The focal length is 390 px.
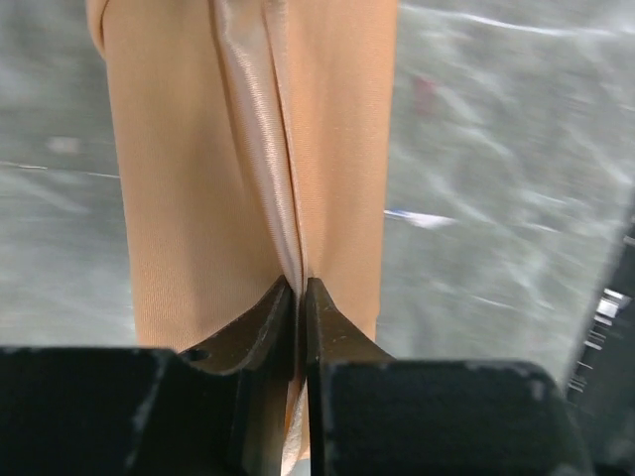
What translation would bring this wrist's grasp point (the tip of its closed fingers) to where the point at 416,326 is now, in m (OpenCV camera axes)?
(0.054, 0.023, 0.036)

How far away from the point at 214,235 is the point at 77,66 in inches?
2.72

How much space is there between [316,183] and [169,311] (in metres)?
0.070

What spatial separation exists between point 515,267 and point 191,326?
0.497ft

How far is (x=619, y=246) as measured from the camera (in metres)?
0.201

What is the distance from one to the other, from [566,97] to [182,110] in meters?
0.160

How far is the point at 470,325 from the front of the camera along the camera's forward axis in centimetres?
19.3

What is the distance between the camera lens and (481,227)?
0.177 meters

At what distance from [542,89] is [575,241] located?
79 mm

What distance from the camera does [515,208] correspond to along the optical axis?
0.179m

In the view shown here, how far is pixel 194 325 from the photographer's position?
0.143m

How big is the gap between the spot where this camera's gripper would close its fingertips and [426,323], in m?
0.072

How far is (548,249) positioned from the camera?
0.624 feet

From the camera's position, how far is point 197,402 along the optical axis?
0.155ft

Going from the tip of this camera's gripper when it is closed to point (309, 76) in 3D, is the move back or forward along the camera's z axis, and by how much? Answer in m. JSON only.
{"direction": "back", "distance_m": 0.019}

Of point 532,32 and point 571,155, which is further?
point 571,155

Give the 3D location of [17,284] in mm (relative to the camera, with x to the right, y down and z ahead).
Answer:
(-107, 16, 138)

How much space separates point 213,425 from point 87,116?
117 mm

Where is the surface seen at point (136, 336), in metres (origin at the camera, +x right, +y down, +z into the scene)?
(-0.071, 0.038, 0.154)

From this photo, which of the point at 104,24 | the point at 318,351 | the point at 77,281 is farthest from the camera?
the point at 77,281

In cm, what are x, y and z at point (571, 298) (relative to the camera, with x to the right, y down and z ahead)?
(13.6, 3.1, 20.4)

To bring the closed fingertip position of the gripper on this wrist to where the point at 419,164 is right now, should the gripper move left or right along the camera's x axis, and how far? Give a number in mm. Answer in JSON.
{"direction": "right", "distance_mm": 49}

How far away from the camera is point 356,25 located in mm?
133

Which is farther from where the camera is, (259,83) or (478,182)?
(478,182)

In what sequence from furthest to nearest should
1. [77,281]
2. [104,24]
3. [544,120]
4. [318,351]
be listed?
1. [544,120]
2. [77,281]
3. [104,24]
4. [318,351]

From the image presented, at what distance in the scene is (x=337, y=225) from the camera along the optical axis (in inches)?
5.75

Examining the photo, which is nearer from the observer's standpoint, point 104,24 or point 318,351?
point 318,351
